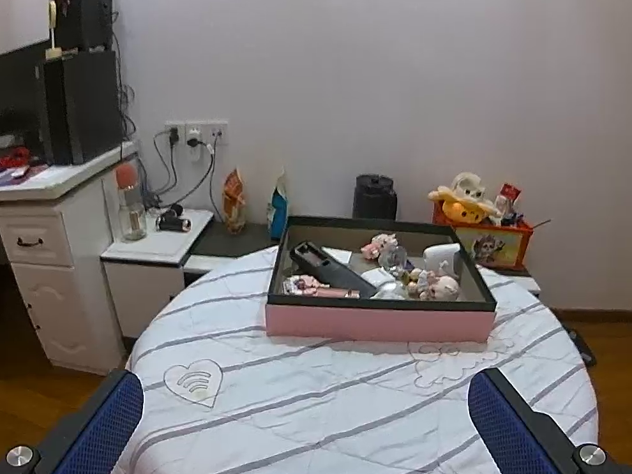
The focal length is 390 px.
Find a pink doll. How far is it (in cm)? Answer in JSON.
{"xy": [440, 286], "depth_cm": 50.5}
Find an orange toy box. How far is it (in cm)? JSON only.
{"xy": [492, 240], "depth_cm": 122.2}
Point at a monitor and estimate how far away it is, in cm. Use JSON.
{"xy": [11, 107], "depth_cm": 120.6}
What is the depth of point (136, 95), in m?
1.338
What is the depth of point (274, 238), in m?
1.400
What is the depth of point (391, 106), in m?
1.296
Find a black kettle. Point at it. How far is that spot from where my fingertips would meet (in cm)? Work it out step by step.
Where the fingertips would meet: at (301, 360), depth ≈ 13.1 cm
Black kettle: at (373, 195), depth ≈ 129.2 cm
Forward = object depth - fingertip depth = 129.2 - 13.1 = 116.1 cm
Right of the fingertips ≈ 24.1 cm
Down from the fingertips ≈ -24.6 cm
Total distance = sqrt(forward^2 + right^2 + down^2) = sqrt(116.1^2 + 24.1^2 + (-24.6)^2) = 121.1 cm
